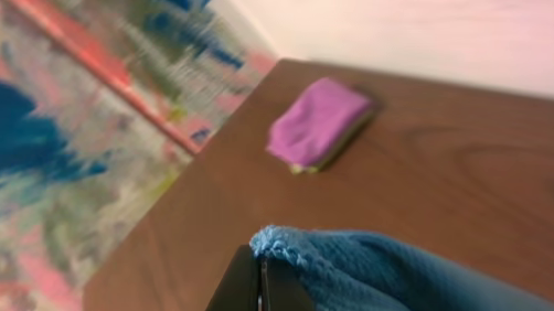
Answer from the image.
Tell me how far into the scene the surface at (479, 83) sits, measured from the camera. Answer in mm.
Approximately 508 mm
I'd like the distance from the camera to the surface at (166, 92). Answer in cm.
Approximately 111.8 cm
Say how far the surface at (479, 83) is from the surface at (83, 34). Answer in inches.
Approximately 38.5 in
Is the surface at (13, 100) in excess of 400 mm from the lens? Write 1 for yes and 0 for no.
1
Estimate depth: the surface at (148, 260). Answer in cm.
Approximately 79.3 cm
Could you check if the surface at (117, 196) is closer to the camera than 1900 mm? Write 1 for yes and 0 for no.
1
